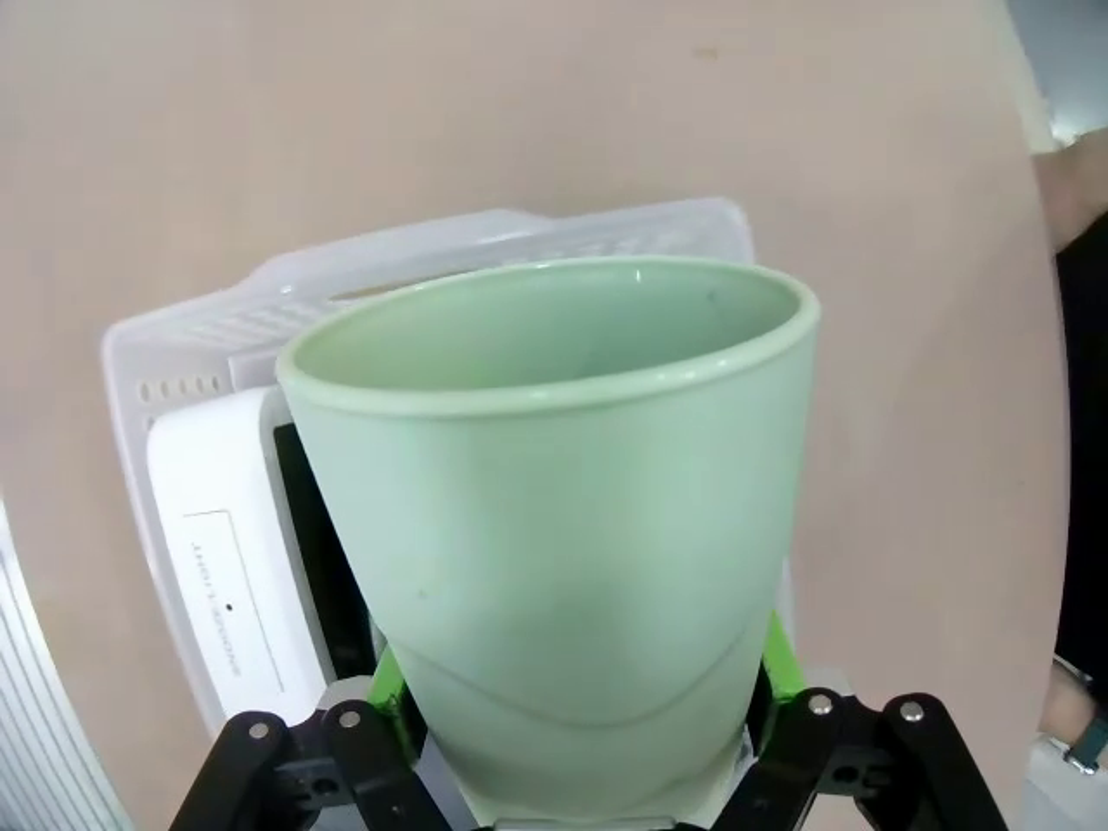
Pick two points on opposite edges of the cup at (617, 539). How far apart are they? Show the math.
Real span ≈ 6.3 cm
Opposite edges: (345, 547), (790, 534)
Span in pixels = √((790 − 345)² + (547 − 534)²) = 445 px
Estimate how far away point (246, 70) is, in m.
0.234
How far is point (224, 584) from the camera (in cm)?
18.4
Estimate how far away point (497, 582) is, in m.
0.071
